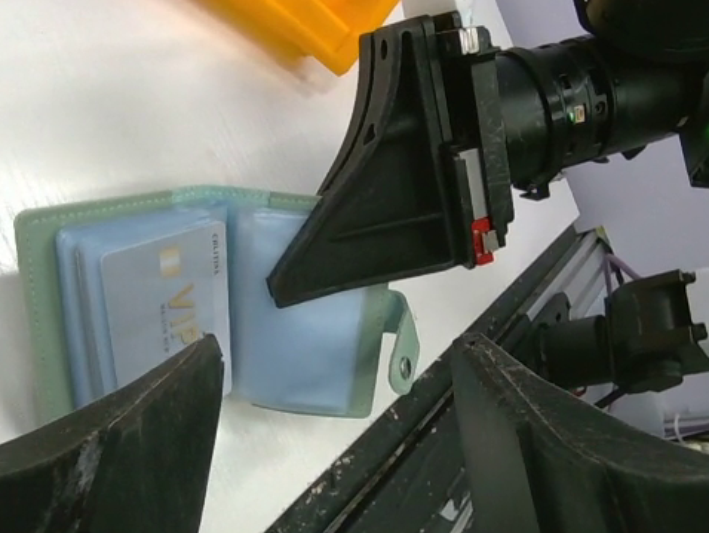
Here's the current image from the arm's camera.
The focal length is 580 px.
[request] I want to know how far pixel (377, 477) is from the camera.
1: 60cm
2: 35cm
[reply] 2
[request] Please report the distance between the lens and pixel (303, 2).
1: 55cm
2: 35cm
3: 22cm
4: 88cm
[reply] 2
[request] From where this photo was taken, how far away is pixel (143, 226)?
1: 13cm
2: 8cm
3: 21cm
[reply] 3
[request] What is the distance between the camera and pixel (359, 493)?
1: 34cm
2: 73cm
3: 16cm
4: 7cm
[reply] 1
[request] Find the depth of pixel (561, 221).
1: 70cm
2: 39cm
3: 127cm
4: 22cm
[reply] 1
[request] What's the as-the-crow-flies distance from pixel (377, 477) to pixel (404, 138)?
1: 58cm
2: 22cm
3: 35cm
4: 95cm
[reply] 2
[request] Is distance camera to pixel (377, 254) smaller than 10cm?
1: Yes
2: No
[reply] 2
